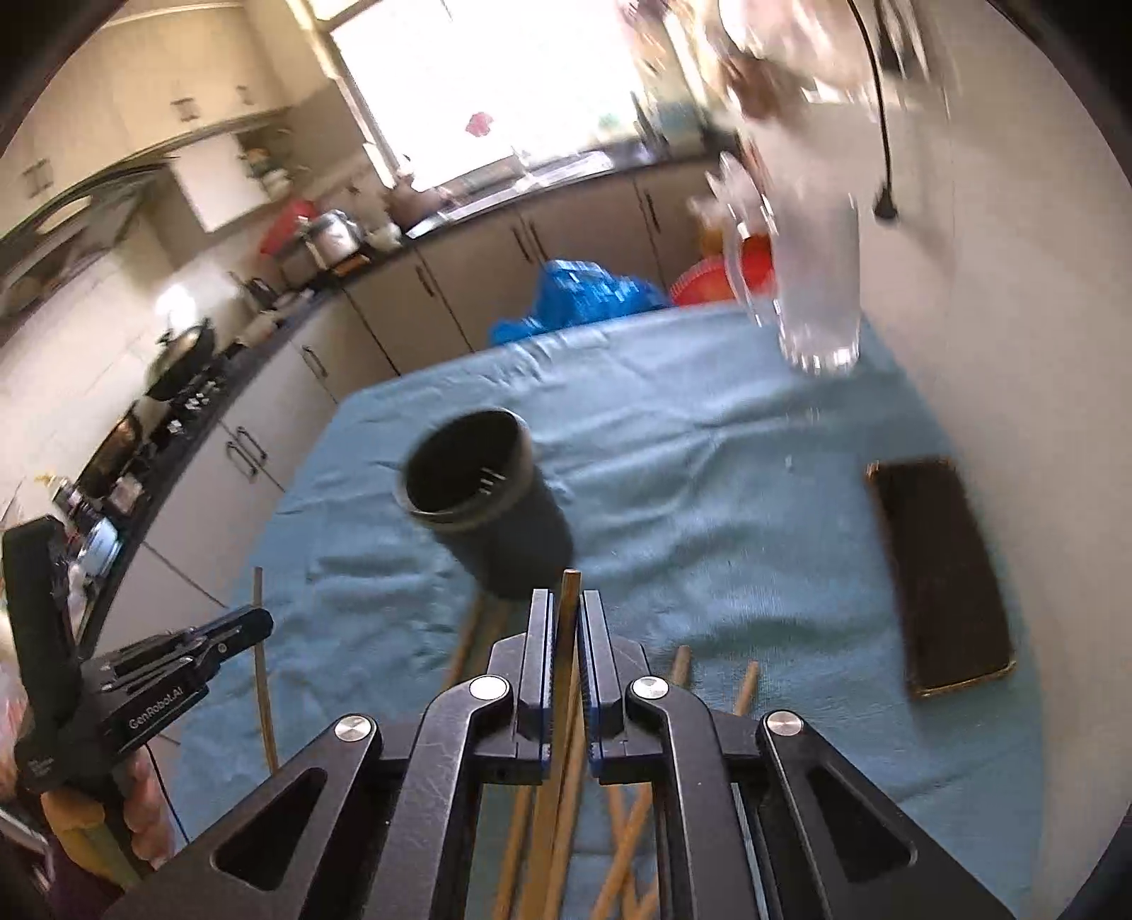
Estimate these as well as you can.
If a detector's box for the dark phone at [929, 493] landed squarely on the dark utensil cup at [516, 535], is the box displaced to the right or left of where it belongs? left
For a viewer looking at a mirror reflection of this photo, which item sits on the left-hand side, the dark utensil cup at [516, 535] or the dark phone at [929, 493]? the dark phone
